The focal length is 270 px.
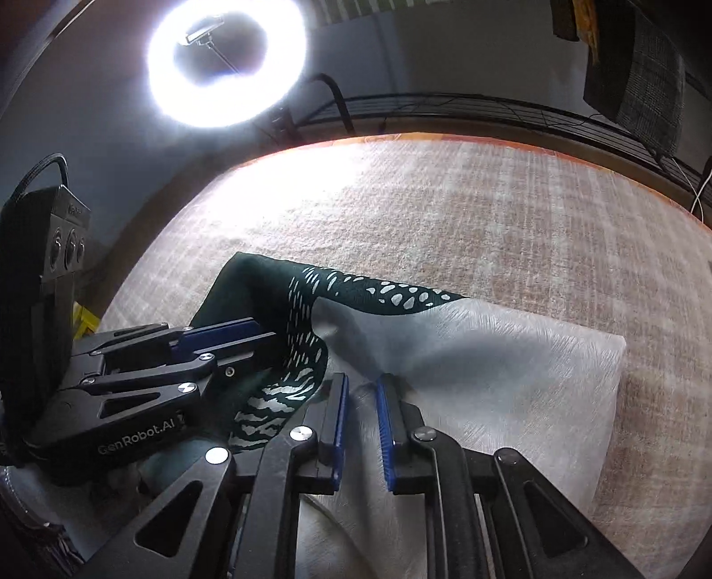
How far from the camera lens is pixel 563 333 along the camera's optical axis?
9.8 cm

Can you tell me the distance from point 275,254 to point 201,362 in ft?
0.42

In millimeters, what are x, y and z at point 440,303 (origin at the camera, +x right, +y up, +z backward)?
(37, 3, -120)

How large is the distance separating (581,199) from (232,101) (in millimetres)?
489

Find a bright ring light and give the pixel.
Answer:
(227, 63)

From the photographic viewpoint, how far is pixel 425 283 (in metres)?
0.16

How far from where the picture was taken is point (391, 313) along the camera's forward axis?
0.407ft

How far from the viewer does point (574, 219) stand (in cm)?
15.3

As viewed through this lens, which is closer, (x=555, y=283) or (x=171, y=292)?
(x=555, y=283)

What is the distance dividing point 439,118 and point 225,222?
59.1cm

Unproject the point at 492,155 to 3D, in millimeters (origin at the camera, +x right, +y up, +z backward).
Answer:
(134, 154, -221)

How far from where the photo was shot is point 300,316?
5.91 inches

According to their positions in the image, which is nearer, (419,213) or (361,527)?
(361,527)

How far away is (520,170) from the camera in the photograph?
0.20m

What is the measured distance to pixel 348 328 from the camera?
132mm

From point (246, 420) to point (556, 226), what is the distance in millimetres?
234

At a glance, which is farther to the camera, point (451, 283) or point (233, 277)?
point (233, 277)

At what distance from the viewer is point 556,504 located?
0.137ft
